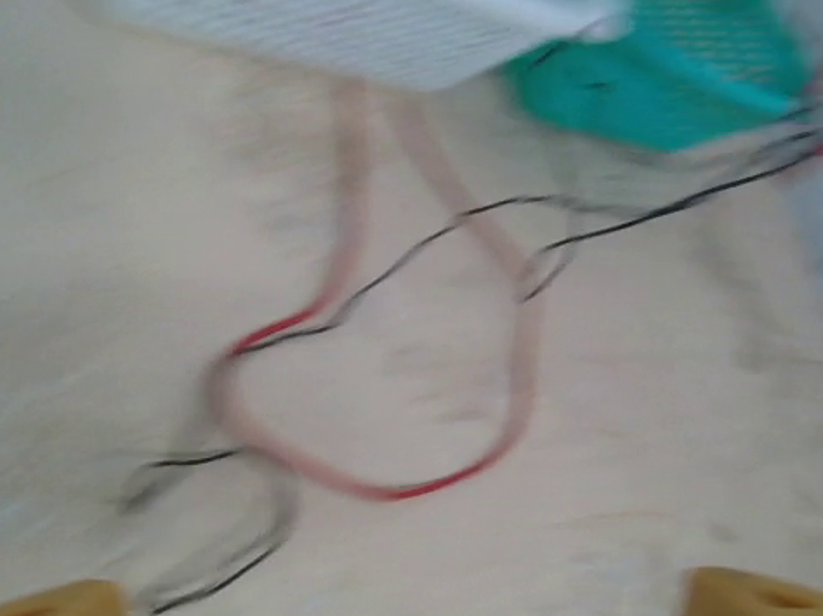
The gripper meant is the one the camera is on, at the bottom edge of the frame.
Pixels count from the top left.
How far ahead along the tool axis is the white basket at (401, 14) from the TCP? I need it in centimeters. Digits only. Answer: 26
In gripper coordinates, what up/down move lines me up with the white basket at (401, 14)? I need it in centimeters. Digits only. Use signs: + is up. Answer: 8
